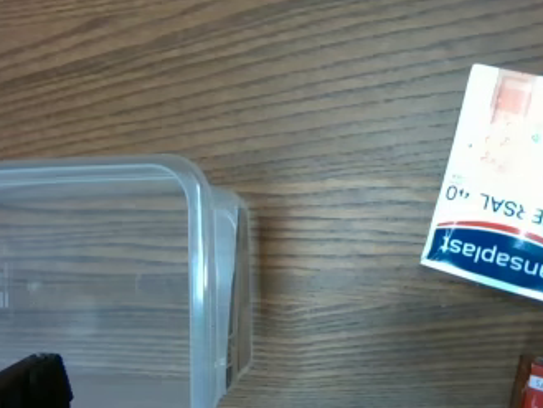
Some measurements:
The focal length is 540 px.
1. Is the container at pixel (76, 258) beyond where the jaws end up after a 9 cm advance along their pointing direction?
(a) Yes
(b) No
a
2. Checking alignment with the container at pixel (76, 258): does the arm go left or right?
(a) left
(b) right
a
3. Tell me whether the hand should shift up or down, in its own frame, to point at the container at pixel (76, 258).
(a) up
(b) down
b
